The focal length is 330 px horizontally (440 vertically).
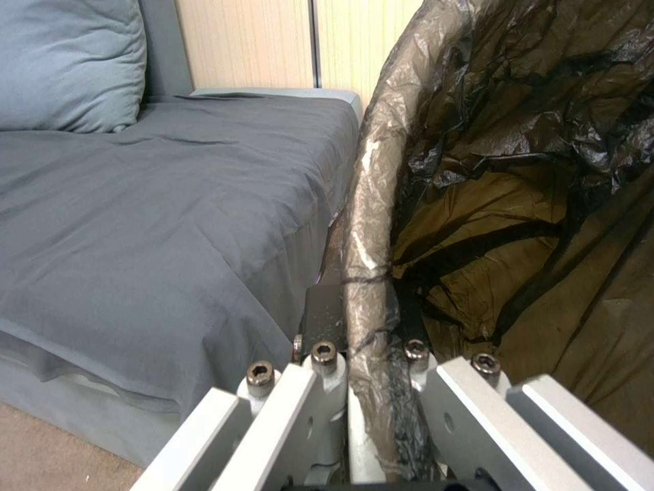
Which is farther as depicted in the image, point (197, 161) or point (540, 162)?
point (197, 161)

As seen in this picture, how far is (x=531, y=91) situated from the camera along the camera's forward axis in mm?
166

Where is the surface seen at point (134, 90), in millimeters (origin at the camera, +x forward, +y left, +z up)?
(872, 503, 304)

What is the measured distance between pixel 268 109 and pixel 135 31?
0.406 meters

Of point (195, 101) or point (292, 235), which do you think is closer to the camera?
point (292, 235)

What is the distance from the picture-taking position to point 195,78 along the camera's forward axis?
3.658ft

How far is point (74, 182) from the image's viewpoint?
596 millimetres

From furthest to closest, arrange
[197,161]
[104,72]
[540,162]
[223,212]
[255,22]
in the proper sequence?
[255,22] → [104,72] → [197,161] → [223,212] → [540,162]

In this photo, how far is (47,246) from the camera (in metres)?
0.447

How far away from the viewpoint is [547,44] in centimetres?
15.1

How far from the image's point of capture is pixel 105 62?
848mm

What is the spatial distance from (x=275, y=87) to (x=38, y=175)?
2.044ft

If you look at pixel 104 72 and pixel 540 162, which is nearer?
pixel 540 162

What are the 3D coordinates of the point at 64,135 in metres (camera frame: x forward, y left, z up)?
(0.809, 0.640, 0.201)

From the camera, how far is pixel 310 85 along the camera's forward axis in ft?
3.298

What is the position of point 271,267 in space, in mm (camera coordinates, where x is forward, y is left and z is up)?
(454, 75, -22)

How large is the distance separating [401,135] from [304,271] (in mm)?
449

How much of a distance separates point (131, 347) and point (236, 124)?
518 mm

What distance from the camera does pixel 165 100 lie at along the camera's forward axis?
0.988 metres

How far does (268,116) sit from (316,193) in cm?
29.1

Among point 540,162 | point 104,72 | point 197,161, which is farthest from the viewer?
point 104,72

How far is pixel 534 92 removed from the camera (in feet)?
0.545

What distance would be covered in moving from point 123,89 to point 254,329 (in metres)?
0.740
